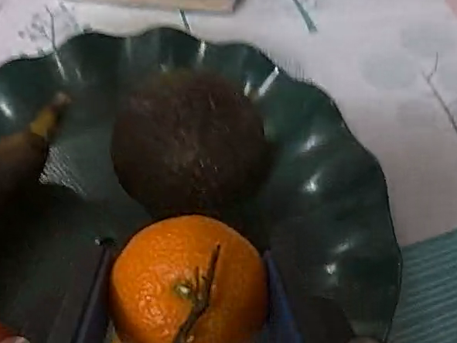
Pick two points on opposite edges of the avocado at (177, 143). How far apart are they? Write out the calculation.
Real size ≈ 6.2 cm
Opposite edges: (111, 147), (266, 139)
Size in the image = √((266 − 111)² + (147 − 139)²) = 155 px
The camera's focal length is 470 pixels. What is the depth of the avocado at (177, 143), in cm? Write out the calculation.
Depth = focal length × real size ÷ size in the image = 470 × 6.2 ÷ 155 = 18.8 cm
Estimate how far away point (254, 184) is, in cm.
20.6
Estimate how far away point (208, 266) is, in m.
0.102
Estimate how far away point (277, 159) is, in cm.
21.7
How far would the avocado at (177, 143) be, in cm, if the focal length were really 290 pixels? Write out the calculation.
Depth = focal length × real size ÷ size in the image = 290 × 6.2 ÷ 155 = 11.6 cm
